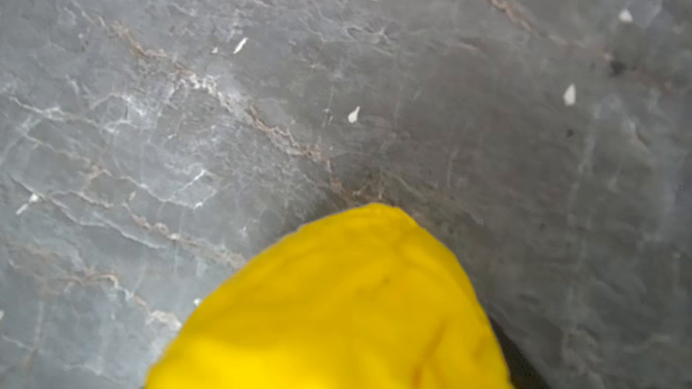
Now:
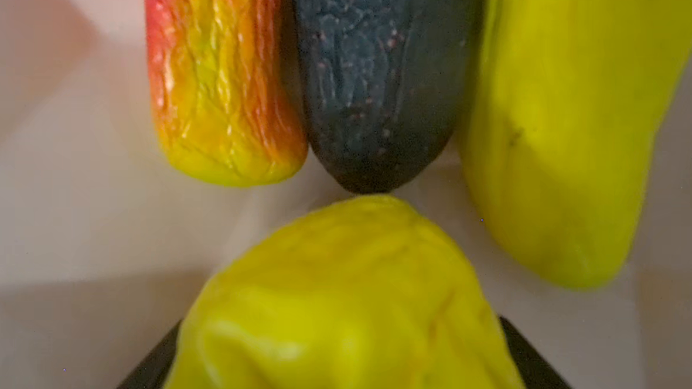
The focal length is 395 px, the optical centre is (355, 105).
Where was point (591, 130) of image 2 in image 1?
out of view
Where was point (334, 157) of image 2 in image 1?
moved
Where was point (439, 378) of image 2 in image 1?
moved
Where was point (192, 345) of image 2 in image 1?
moved
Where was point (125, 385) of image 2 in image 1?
on the gripper
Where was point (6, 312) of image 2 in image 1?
out of view
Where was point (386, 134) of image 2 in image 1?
moved
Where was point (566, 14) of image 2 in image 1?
out of view
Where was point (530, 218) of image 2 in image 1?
out of view
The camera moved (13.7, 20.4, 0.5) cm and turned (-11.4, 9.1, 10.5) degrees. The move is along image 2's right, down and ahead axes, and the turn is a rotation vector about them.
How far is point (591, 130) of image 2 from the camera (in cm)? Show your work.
In image 1: out of view, so can't triangulate
Depth ≈ 8.1 cm
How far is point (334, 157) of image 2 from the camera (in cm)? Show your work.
In image 1: it moved, so can't triangulate
Depth ≈ 9.6 cm
